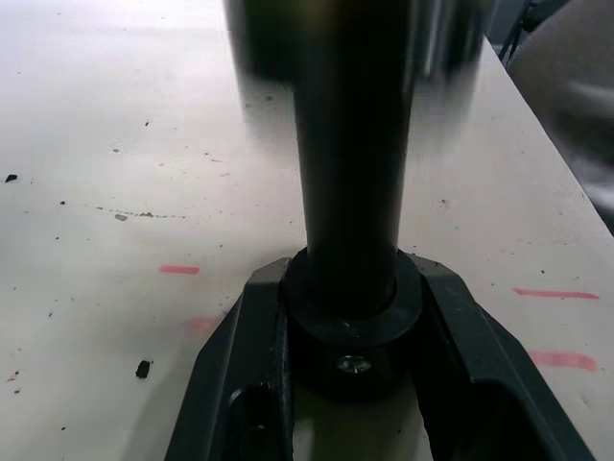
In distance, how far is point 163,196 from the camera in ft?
0.442

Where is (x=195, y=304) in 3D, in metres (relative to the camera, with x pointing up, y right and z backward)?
(-0.021, -0.030, -0.103)

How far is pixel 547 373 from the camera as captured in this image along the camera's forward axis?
0.090 metres

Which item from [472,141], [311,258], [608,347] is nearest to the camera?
[311,258]

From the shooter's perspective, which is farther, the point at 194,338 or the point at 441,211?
the point at 441,211

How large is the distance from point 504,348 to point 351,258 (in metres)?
0.029

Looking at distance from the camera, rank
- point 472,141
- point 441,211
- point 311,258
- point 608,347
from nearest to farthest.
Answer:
point 311,258
point 608,347
point 441,211
point 472,141

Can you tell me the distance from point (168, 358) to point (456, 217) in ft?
0.324

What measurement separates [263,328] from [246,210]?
69 millimetres

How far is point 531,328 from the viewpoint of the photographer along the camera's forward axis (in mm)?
98

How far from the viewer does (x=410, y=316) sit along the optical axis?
0.230 feet

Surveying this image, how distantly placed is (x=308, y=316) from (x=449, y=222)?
0.245 feet

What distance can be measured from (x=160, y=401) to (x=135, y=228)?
0.059m

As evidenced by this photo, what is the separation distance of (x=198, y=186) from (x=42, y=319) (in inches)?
2.49

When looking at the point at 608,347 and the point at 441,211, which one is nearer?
the point at 608,347

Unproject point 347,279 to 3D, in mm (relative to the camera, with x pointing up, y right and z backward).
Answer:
(-9, 7, -68)

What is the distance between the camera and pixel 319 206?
6.3 cm

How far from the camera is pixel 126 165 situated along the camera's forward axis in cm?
14.8

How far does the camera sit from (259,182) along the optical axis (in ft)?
0.456

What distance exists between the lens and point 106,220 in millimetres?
126

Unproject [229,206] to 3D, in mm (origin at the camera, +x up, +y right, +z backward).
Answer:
(8, -27, -131)

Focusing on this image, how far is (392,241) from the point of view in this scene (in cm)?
6.8

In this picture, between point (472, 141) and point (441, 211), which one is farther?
point (472, 141)
